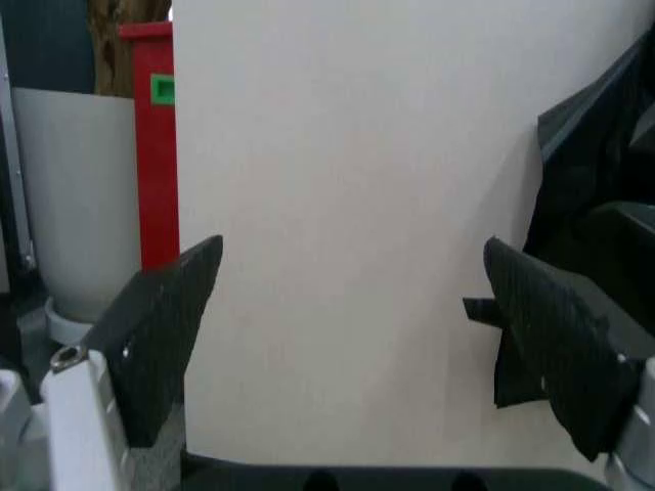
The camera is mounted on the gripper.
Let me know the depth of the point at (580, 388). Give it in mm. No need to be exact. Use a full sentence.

As far as I can tell, the point at (580, 388) is 80 millimetres from the camera.

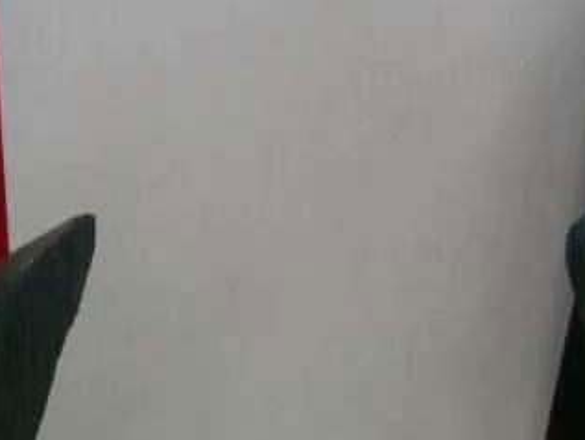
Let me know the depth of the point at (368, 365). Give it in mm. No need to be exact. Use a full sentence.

As far as I can tell, the point at (368, 365) is 471 millimetres from the camera.

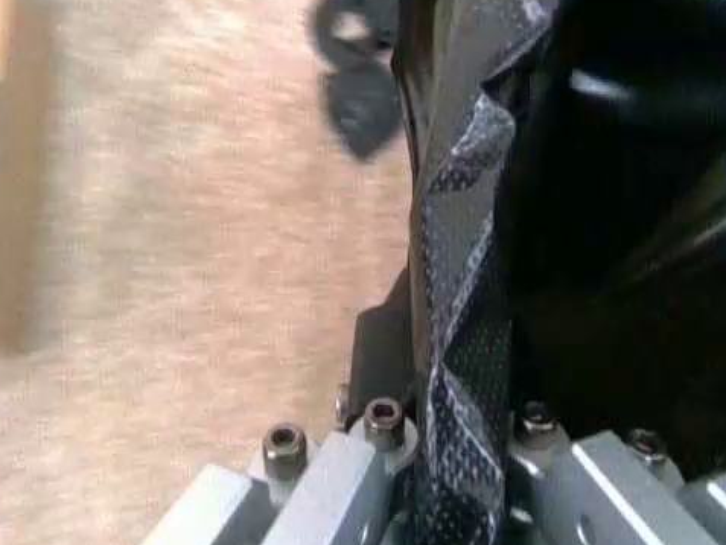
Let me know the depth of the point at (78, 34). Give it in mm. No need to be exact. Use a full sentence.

As far as I can tell, the point at (78, 34) is 378 millimetres from the camera.

